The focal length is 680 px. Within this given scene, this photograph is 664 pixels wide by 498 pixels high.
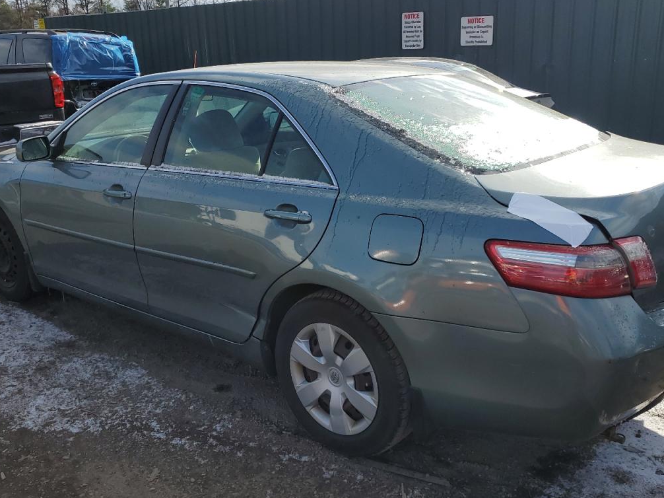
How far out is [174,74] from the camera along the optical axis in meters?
3.62

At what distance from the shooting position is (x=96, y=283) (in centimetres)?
394

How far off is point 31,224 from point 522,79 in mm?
8274

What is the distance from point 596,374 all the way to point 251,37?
42.7ft

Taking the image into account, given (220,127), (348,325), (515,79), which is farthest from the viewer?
(515,79)

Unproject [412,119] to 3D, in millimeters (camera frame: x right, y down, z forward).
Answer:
(340, -546, 2856)

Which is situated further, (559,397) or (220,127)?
(220,127)

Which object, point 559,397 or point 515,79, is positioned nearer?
point 559,397

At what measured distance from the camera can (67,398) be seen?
353 centimetres

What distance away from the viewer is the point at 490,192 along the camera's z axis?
238 centimetres

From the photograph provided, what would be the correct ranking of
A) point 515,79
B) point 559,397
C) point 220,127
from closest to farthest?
point 559,397, point 220,127, point 515,79

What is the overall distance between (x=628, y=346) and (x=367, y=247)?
0.97 m

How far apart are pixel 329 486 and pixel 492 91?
2.17 metres

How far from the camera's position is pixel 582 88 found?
9.93 metres

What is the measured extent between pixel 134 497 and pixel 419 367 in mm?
1260

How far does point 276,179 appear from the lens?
9.73 ft

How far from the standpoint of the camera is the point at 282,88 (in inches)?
121

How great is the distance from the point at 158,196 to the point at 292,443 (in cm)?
137

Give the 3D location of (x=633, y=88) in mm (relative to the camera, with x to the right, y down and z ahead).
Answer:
(4282, -2284, 9511)

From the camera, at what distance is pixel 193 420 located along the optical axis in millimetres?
3273

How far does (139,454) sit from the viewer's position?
9.88 ft

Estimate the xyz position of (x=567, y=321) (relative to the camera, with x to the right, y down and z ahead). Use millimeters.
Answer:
(761, 236, 2170)

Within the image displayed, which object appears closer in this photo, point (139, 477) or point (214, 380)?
point (139, 477)
